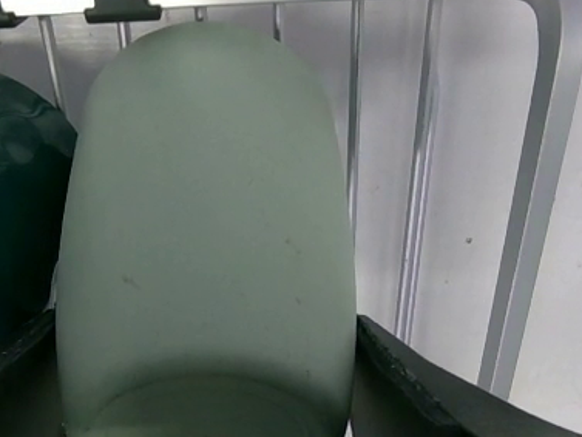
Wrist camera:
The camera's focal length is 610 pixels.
What is the depth value of the spot at pixel (10, 122)? Round it.
=> 6 inches
The spot at pixel (488, 281) is how far from the camera? Round it.
=> 12 inches
what is distance of the spot at pixel (261, 420) to the camera
Round it.
=> 4 inches
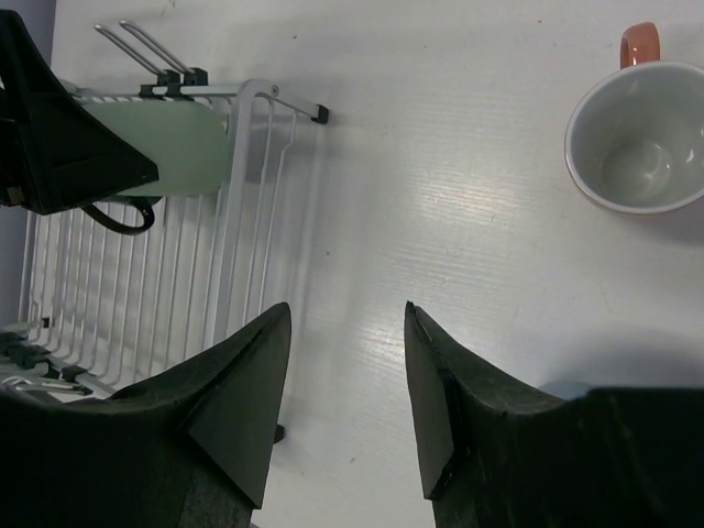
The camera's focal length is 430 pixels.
What is the depth value of the spot at pixel (664, 378)? Round it.
=> 10 inches
The spot at pixel (591, 70) is how far from the camera? Round it.
=> 11 inches
what is distance of the spot at pixel (449, 405) to the camera
Round it.
=> 3 inches
